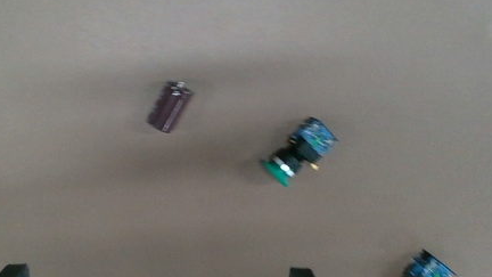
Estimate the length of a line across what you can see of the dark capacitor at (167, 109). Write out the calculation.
Actual size ≈ 5.6 cm
Endpoints: (157, 127), (183, 82)
Size in pixels = √((183 - 157)² + (127 - 82)²) = 52 px
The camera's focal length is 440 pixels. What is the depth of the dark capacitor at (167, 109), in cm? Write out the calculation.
Distance = focal length · actual size / size in pixels = 440 · 5.6 / 52 = 47.4 cm
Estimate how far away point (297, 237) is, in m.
0.523
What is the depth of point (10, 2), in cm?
47.4
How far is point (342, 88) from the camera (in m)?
0.493
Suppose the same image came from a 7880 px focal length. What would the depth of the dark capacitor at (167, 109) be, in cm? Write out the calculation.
Distance = focal length · actual size / size in pixels = 7880 · 5.6 / 52 = 848.6 cm
